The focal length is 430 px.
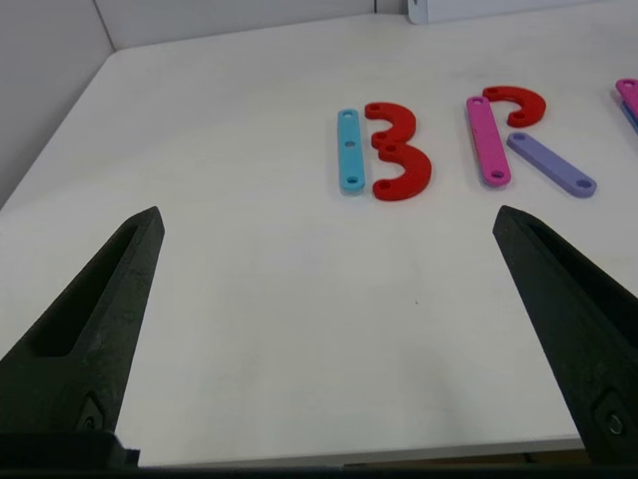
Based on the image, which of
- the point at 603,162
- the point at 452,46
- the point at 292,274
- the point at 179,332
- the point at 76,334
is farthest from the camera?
the point at 452,46

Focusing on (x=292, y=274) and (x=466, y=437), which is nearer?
(x=466, y=437)

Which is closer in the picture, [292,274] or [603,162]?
[292,274]

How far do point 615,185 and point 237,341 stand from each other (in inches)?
11.44

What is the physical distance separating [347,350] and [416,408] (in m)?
0.048

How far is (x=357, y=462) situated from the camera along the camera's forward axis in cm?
21.3

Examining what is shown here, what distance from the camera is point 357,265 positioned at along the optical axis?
11.51 inches

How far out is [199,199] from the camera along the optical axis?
358mm

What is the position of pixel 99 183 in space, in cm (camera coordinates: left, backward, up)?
(20.7, -39.1, 5.2)

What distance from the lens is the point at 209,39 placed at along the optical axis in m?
0.606

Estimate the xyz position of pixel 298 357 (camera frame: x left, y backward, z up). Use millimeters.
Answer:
(12, -250, -69)

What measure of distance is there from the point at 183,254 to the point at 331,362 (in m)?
0.143

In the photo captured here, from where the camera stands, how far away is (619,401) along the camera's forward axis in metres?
0.078

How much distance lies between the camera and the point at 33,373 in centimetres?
6.8

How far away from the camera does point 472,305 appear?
0.863 feet

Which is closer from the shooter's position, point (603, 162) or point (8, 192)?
point (603, 162)

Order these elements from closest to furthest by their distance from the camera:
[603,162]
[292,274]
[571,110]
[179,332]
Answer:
[179,332]
[292,274]
[603,162]
[571,110]

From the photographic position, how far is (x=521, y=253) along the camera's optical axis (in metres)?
0.110

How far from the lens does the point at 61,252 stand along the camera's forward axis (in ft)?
1.092

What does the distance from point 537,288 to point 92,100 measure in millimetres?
565

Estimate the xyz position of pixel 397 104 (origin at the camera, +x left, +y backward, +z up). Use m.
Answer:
(-0.077, -0.424, 0.132)

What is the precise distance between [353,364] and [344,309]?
38 mm

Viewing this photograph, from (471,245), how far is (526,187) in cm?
7.5
